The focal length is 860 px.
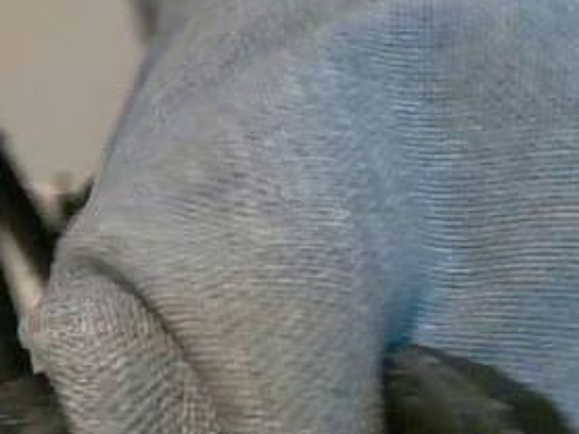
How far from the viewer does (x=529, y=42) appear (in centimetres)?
12.1

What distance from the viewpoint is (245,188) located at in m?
0.096

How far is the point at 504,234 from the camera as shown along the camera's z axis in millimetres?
112

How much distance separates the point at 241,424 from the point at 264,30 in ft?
0.214

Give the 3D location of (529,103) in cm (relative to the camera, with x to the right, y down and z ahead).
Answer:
(3.0, -1.4, 11.6)

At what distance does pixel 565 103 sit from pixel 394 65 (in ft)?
0.071

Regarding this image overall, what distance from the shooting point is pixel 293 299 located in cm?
8.7

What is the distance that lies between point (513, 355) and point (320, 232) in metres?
0.034

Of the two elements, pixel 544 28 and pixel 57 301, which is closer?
pixel 57 301

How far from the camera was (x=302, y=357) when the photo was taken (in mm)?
85

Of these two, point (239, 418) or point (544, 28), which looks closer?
point (239, 418)

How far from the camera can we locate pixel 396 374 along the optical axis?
90 mm

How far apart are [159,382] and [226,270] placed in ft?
0.044

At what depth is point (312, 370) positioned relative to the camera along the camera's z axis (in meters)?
0.085

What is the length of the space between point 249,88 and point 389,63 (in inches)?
0.74

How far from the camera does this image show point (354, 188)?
99 mm

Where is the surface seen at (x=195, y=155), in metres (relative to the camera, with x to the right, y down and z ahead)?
(-0.011, -0.007, 0.103)

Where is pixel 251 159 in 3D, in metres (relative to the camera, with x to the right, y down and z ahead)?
(-0.005, -0.006, 0.099)

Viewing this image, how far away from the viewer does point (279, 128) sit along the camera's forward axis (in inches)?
4.06

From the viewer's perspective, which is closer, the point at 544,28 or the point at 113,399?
the point at 113,399
